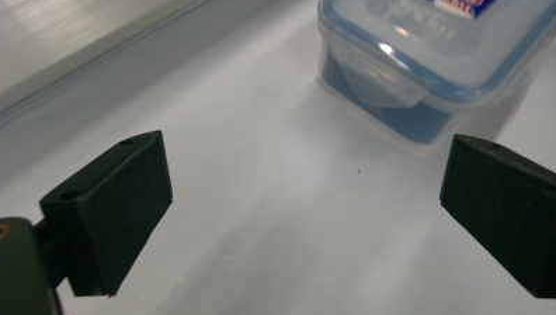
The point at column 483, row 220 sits 0.080 m from the camera.
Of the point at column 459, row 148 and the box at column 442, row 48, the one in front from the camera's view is the point at column 459, row 148.
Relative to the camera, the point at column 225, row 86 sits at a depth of 0.185 m.
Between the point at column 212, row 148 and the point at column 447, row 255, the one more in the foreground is the point at column 447, row 255.
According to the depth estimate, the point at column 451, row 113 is 0.130 m from the camera.
